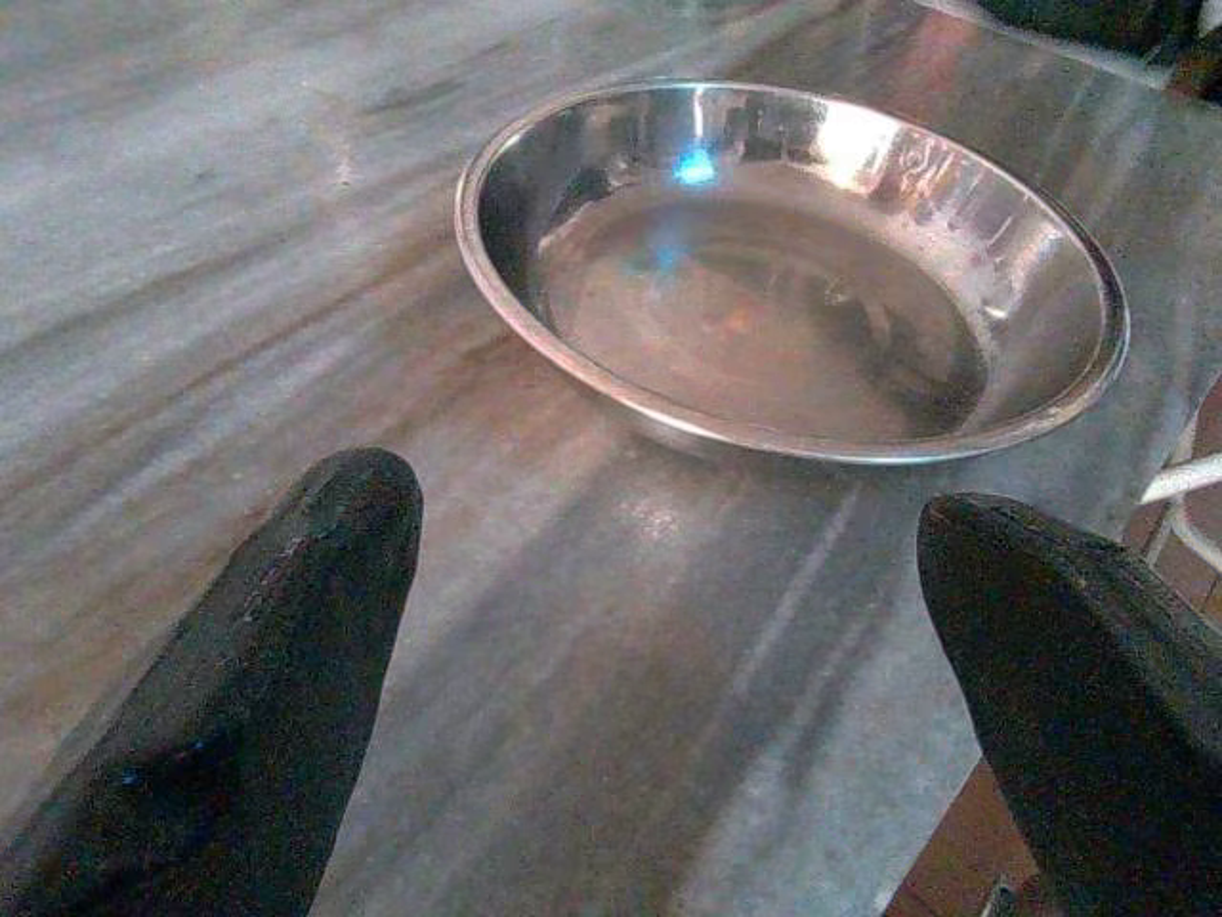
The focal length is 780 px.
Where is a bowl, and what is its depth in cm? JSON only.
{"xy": [787, 272], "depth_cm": 21.3}
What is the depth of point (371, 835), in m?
0.110
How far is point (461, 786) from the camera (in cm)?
11.6
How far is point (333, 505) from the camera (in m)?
0.081
